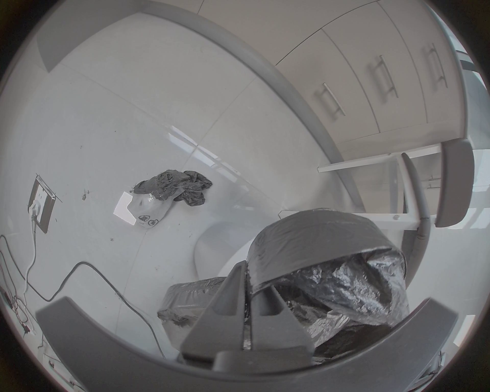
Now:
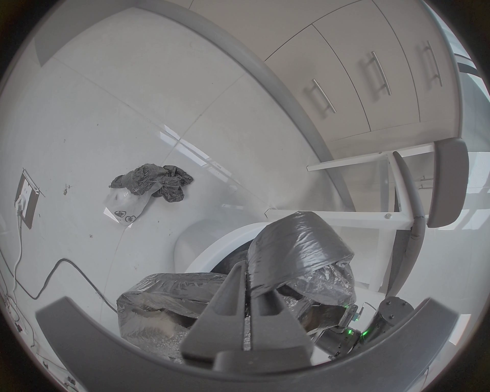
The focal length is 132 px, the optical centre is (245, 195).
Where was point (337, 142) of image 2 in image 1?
[347, 144]
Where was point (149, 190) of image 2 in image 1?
[172, 195]
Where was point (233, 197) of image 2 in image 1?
[249, 200]
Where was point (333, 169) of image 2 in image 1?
[343, 170]
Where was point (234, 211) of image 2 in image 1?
[250, 213]
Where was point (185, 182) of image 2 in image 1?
[205, 187]
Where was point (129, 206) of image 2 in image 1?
[153, 210]
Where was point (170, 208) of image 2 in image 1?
[191, 212]
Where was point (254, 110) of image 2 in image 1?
[266, 114]
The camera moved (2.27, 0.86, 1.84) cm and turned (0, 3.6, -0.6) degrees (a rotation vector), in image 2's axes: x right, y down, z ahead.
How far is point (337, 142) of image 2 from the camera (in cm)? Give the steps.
Same point in image 1: (347, 144)
Lens distortion: too large to triangulate
Depth ≈ 52.6 cm
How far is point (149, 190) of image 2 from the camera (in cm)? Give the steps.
Same point in image 1: (172, 195)
Lens distortion: too large to triangulate
Depth ≈ 22.5 cm
